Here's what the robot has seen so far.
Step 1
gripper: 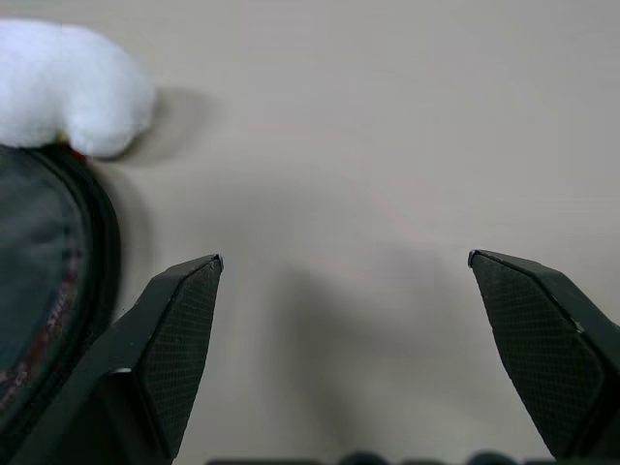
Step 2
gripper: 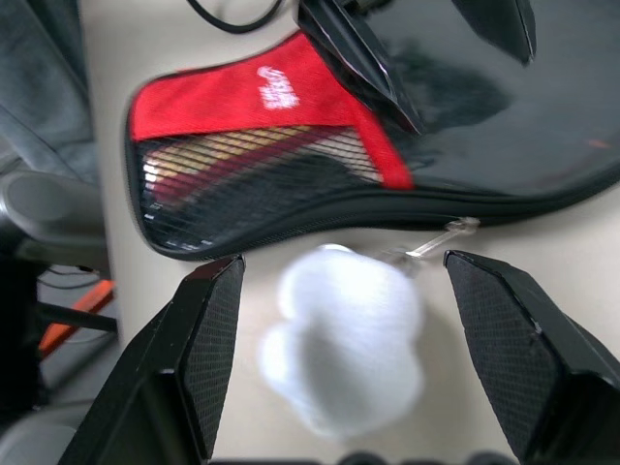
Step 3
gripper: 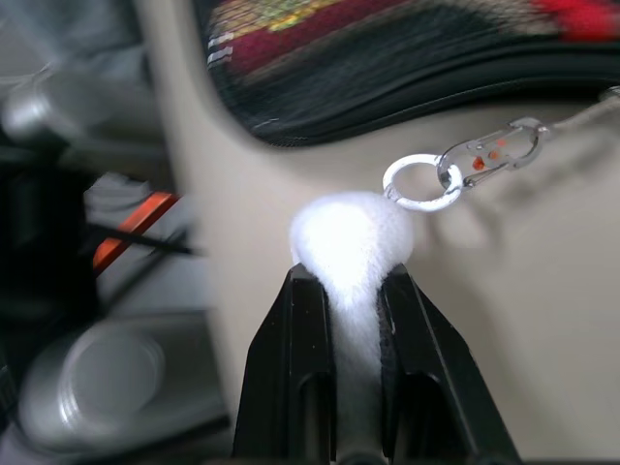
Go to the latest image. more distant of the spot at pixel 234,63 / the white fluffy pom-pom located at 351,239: spot at pixel 234,63
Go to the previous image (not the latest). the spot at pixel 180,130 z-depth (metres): 0.196
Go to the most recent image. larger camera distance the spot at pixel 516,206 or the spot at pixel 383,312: spot at pixel 516,206
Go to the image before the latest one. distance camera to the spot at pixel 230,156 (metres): 0.186
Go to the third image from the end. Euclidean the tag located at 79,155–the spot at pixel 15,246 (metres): 0.048
